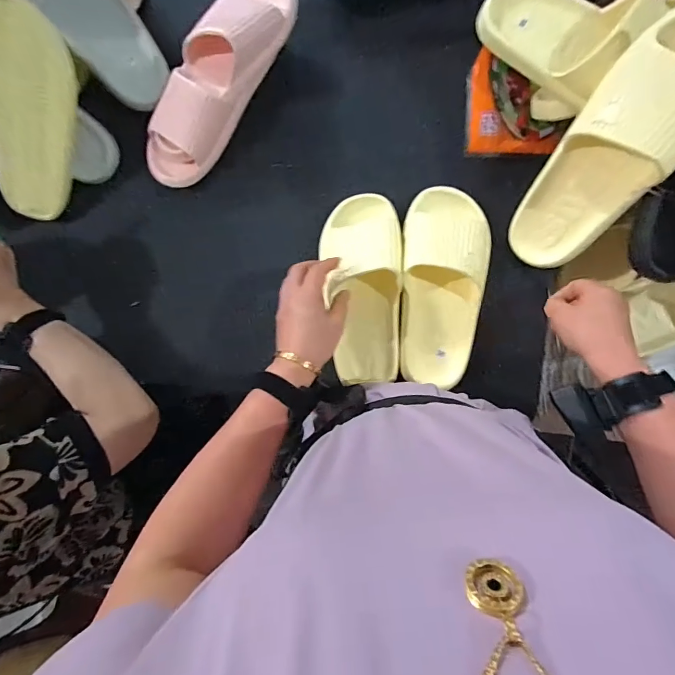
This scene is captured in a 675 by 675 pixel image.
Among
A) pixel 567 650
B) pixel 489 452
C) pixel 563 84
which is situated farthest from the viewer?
pixel 563 84

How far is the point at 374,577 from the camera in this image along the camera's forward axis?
18.5 cm

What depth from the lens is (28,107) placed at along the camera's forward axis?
50.4cm

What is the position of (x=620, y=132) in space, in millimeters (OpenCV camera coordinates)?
(260, -188, 397)

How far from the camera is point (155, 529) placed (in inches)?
12.87

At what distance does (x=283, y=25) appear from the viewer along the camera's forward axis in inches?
21.24

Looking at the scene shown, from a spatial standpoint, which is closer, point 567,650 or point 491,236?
point 567,650

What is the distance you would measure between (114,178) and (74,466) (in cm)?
40.4

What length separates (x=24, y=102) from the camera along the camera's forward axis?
0.501 m

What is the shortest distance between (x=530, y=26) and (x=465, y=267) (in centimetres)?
27.5

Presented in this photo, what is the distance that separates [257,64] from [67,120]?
0.259m

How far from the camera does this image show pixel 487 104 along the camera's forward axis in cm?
52.4

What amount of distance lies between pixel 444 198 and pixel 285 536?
466 millimetres

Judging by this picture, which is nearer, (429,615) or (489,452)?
(429,615)

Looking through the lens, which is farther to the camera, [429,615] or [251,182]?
[251,182]

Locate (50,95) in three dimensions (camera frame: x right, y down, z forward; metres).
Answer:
(-0.359, -0.302, 0.517)

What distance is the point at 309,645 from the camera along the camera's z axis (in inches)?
6.38

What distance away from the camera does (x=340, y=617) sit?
0.168 metres

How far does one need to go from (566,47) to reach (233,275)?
48.4cm

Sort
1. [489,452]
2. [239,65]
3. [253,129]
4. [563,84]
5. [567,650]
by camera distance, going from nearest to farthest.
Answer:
[567,650] < [489,452] < [563,84] < [239,65] < [253,129]

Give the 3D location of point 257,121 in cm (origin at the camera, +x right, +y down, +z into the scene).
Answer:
(-11.2, -29.8, 58.0)

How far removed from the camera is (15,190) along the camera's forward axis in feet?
1.816

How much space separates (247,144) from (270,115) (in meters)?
0.050
